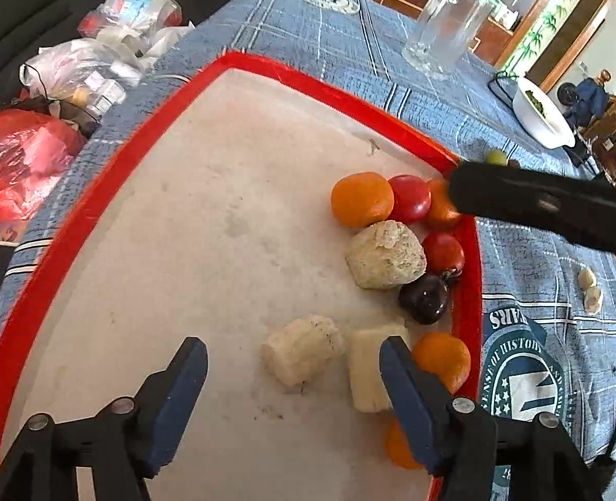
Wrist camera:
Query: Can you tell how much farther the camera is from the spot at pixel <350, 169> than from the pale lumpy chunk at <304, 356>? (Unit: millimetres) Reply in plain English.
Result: The spot at pixel <350, 169> sits 89 millimeters further back.
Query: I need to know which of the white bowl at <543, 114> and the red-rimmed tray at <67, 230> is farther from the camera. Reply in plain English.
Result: The white bowl is deeper.
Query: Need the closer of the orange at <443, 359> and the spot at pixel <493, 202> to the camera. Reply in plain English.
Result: The spot at pixel <493, 202> is nearer.
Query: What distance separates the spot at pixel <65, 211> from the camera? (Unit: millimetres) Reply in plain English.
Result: Around 129 millimeters.
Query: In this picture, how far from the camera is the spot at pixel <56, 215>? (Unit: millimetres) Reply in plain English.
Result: Looks like 128 millimeters.
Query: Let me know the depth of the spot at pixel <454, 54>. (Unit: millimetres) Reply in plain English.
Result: Somewhere near 344 millimeters.
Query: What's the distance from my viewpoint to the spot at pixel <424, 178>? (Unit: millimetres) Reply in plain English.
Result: Looks like 237 millimeters.
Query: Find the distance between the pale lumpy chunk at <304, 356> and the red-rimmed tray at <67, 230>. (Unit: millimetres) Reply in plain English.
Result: About 112 millimeters, straight-line.
